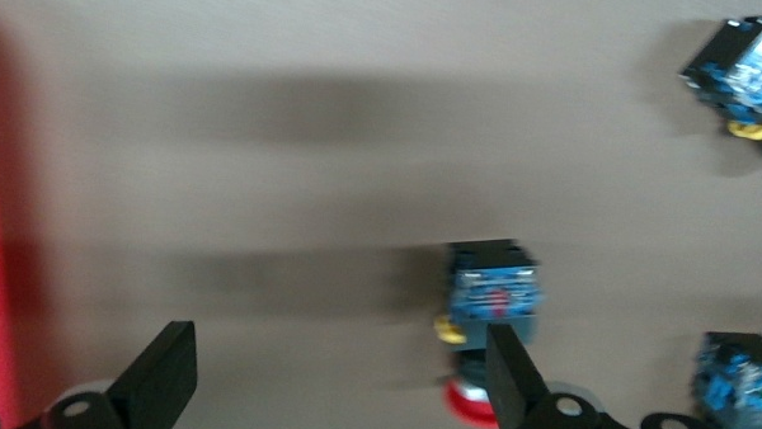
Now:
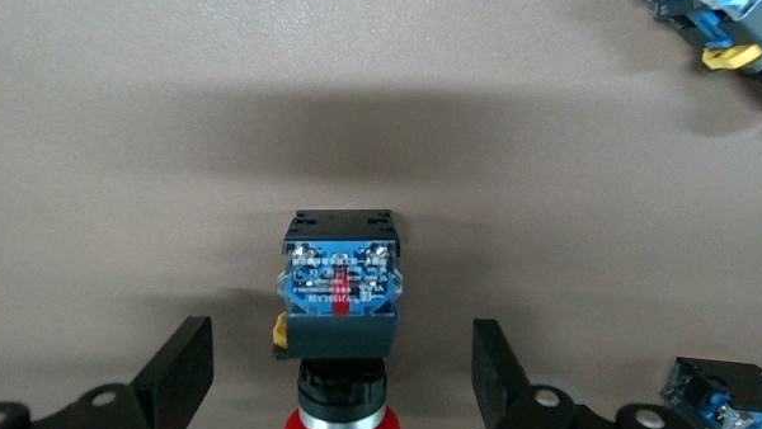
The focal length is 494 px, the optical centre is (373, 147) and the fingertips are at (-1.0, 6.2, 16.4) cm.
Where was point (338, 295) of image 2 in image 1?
[498, 304]
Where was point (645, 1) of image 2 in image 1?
[691, 88]
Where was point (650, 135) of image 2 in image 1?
[692, 178]
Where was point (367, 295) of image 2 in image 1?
[519, 303]
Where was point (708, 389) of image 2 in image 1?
[731, 352]
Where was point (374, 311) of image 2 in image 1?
[523, 314]
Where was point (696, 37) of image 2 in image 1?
[726, 114]
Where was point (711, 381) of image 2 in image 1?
[732, 347]
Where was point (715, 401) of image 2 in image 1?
[737, 361]
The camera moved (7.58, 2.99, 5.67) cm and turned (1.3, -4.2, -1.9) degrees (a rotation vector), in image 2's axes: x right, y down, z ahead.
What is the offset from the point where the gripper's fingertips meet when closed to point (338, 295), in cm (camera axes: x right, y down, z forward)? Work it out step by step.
Same point in image 1: (498, 304)
Lens distortion: small
Corrected for the turn = (498, 304) rotated by (-1.3, 4.2, 1.9) degrees = (533, 325)
Parallax in x = 533 − 338 = 195 px
Pixels from centre = 533 − 373 = 160 px
Depth = (focal length × move right − pixels from centre × move ahead) ÷ parallax = (494 × 7.58 − 160 × 5.67) ÷ 195 = (3744.52 − 907.2) ÷ 195 = 2837.32 ÷ 195 = 14.6 cm
Right of the camera = (x − centre x) × depth ÷ focal length = (338 − 373) × 14.6 ÷ 494 = -1.0 cm
Down from the camera = (y − centre y) × depth ÷ focal length = (295 − 147) × 14.6 ÷ 494 = 4.4 cm
Offset = (right, down, depth) − fingertips = (-1.0, 4.4, 14.6) − (-1.0, 6.2, 16.4) = (0.0, -1.8, -1.8) cm
Would closing now pinch that exact spot? no
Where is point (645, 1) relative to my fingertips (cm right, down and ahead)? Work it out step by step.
Same point in image 1: (691, 88)
Lens distortion: small
Corrected for the turn = (691, 88) rotated by (-1.3, 4.2, 1.9) degrees = (746, 108)
Parallax in y = 108 − 1 = 107 px
Pixels from centre = 108 − 147 = -39 px
Depth = (focal length × move down − pixels from centre × move ahead) ÷ parallax = (494 × 2.99 − (-39) × 5.67) ÷ 107 = (1477.06 − (-221.13)) ÷ 107 = 1698.19 ÷ 107 = 15.9 cm
Right of the camera ≈ 8.9 cm
Down from the camera ≈ -4.8 cm
Offset = (right, down, depth) − fingertips = (8.9, -4.8, 15.9) − (-1.0, 6.2, 16.4) = (9.9, -11.0, -0.5) cm
Would closing now pinch that exact spot? no
